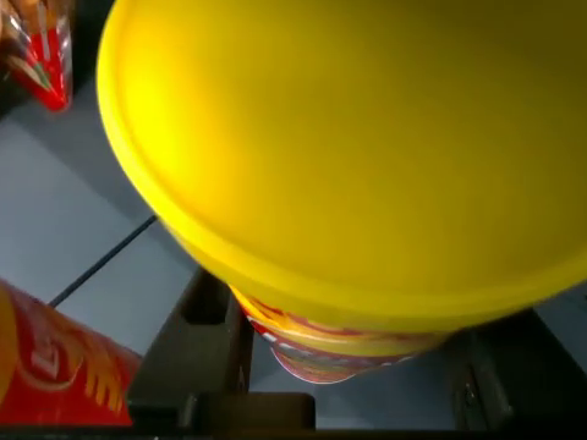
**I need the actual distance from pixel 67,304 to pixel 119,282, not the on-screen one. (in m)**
I'd say 0.035 m.

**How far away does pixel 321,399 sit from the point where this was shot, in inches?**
Depth: 9.5 in.

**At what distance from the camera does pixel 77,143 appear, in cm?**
Depth: 35.6 cm.

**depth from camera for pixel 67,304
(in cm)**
Roughly 27.9 cm.

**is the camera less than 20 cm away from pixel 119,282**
nope

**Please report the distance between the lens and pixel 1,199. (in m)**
It's 0.326 m away.

